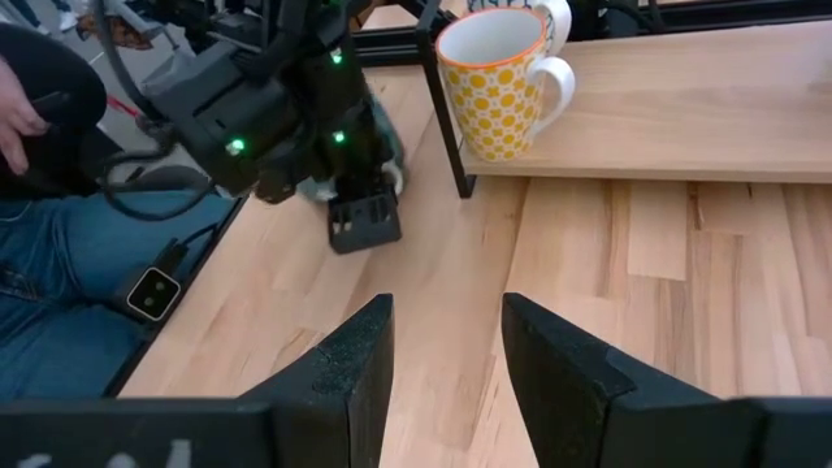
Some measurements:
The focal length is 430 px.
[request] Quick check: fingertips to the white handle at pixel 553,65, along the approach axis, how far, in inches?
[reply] 9.1
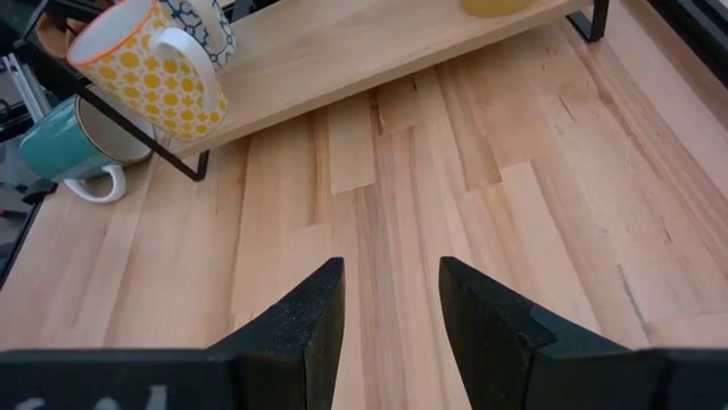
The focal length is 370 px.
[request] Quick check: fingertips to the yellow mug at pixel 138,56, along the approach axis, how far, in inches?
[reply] 7.9
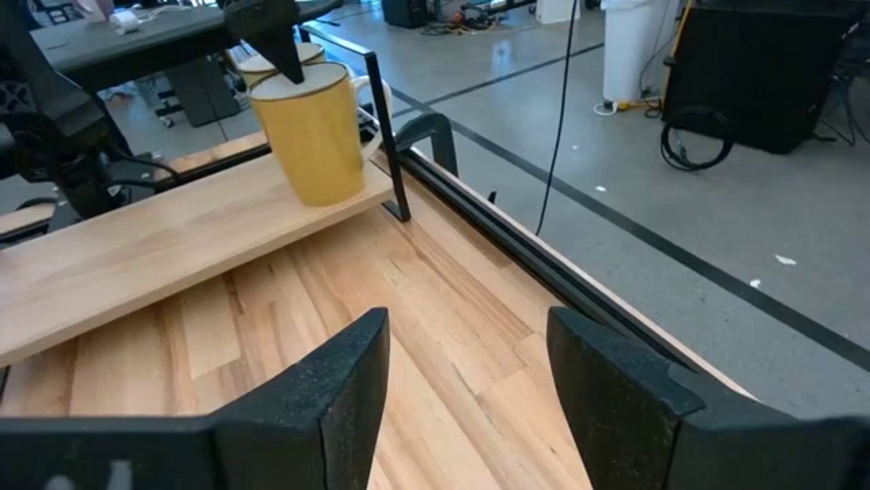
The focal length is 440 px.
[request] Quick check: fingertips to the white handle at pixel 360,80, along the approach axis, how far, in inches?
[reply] 13.8
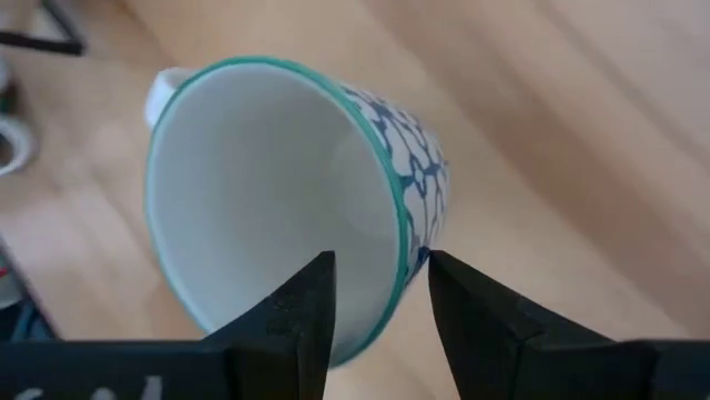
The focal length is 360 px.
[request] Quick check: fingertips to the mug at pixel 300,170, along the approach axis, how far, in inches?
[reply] 2.4
